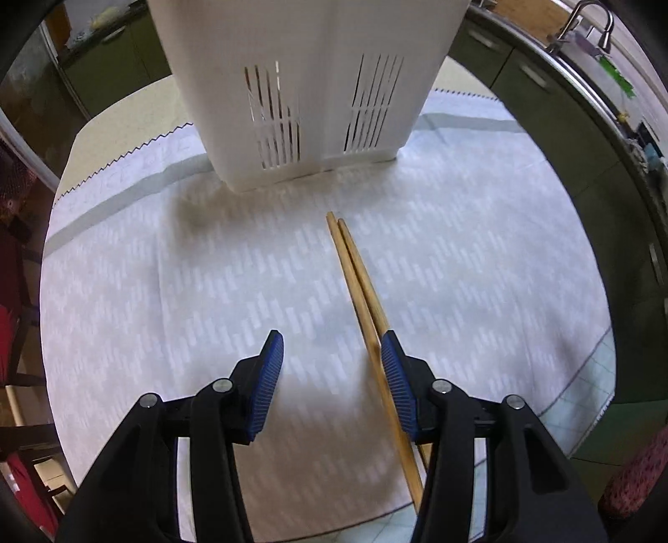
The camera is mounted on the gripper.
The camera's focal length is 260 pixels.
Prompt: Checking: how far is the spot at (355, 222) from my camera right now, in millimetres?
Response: Estimated at 167 mm.

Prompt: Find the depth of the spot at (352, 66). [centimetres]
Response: 9.2 cm, roughly.

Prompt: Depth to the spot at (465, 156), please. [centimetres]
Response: I'd estimate 19.9 cm.

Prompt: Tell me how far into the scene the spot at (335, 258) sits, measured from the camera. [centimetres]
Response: Roughly 15.9 cm.

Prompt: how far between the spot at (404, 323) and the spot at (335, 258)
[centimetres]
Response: About 5.8 cm.

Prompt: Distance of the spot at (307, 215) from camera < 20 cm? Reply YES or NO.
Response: YES.

